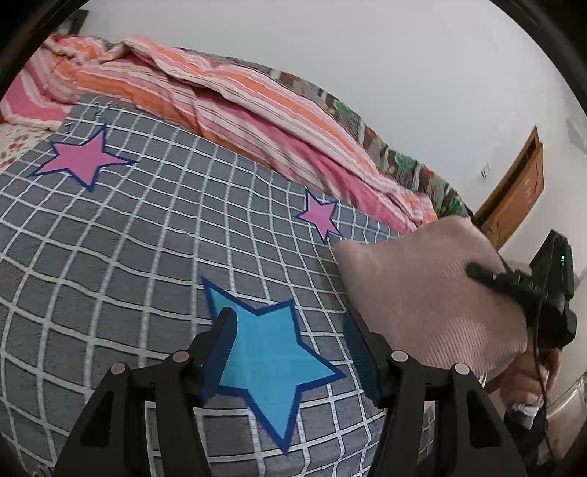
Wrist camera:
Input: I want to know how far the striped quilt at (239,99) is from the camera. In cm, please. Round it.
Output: The camera is 35 cm from the striped quilt at (239,99).
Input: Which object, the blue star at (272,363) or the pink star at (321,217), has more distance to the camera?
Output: The pink star sits farther back.
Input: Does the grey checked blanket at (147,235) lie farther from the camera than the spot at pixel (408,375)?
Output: Yep.
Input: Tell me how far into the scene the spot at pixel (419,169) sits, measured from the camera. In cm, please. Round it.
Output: Depth: 67 cm.
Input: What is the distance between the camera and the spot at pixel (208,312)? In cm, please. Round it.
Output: The camera is 19 cm from the spot at pixel (208,312).
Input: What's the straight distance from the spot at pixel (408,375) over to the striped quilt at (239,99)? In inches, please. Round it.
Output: Roughly 18 in.
